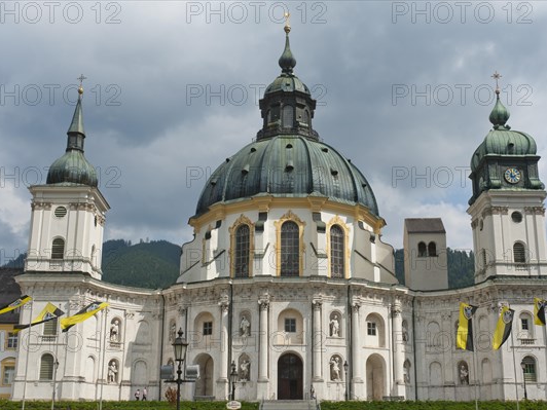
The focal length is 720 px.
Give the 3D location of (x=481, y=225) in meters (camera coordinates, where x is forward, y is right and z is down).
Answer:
(67.15, 19.42, 1.92)

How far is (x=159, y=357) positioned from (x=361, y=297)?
63.0 ft

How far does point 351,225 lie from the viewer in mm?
68251

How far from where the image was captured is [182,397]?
6118cm

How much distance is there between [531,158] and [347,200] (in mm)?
17291

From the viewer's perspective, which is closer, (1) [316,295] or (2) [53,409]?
(2) [53,409]

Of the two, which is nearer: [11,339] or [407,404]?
[407,404]

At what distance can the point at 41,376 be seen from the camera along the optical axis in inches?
2342

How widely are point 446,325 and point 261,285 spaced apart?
18.3 meters

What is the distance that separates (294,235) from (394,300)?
421 inches

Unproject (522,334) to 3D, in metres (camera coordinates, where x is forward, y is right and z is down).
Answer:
(61.03, 21.16, 11.00)

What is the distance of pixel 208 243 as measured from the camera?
68.3m

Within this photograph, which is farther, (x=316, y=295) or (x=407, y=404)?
(x=316, y=295)

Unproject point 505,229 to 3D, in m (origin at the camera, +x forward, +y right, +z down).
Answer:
(64.25, 20.71, 2.20)

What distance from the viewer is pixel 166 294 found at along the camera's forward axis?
66631mm

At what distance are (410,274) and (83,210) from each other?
106ft

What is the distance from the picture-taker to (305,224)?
217ft

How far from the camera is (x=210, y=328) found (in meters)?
63.4

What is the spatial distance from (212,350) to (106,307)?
1040 cm

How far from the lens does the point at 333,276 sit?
214 ft

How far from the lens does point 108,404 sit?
52.6m
